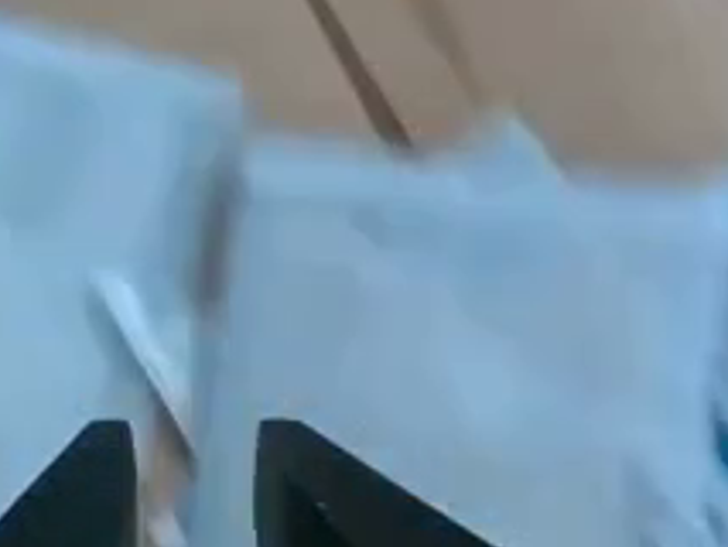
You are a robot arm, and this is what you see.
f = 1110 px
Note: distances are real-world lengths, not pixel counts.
- Tell me how far it is between the spot at column 326, row 323 and the spot at column 374, row 275. Tell me briefly.
- About 0.4 inches.
- At what distance from the camera does the spot at column 8, row 360 appear? Tell me briefly.
- 5.8 inches, roughly.
- please estimate depth for the spot at column 326, row 323
Tell me briefly.
- It's about 5.9 inches away.
- How far into the scene is the spot at column 634, row 408, counting from the camera? Tell me briefly.
- Looks like 6.0 inches.
- What depth does the camera see the spot at column 374, row 275 at? Tell me briefly.
- It's roughly 6.0 inches from the lens.
- Give me the range from the camera to the spot at column 534, row 261. Tell me briefly.
- Somewhere near 6.1 inches.
